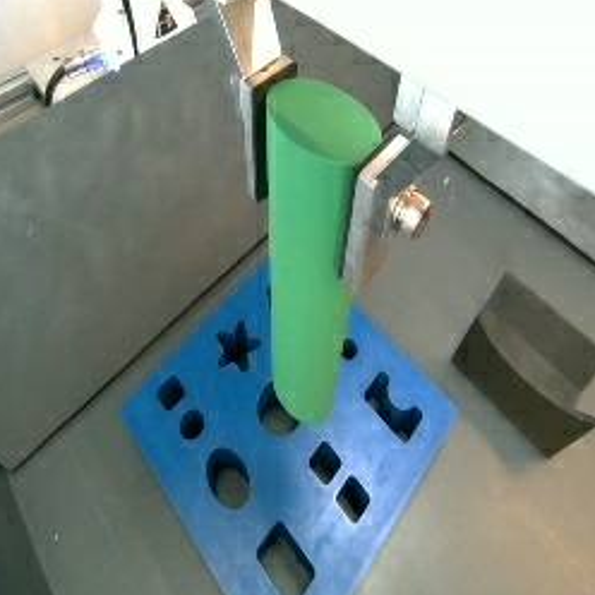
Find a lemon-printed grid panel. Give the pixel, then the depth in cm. I can't find the lemon-printed grid panel in this picture.
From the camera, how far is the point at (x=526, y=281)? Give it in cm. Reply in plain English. Looks like 49.6 centimeters.
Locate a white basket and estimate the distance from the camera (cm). The camera can't see the white basket from here.
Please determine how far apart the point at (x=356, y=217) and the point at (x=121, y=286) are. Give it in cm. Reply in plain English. Somewhere around 35.5 centimeters.
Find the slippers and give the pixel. I can't tell, because I don't see any slippers.
